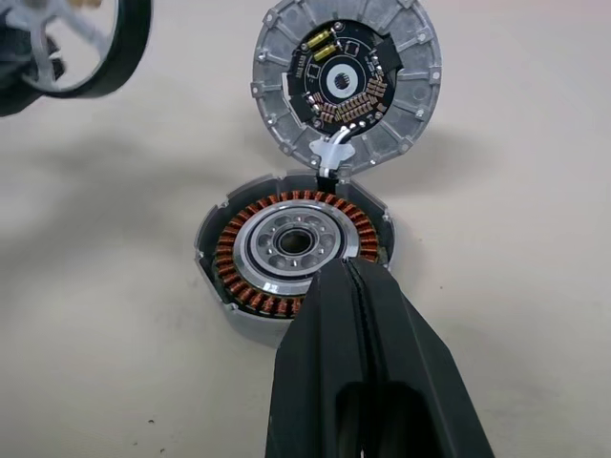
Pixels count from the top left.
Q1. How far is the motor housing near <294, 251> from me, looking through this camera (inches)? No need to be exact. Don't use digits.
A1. seven inches

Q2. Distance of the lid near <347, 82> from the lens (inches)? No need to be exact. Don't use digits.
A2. seven inches

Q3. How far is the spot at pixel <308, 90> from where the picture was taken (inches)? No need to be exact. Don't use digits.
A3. eight inches

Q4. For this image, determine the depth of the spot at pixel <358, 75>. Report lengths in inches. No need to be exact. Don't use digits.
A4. seven inches

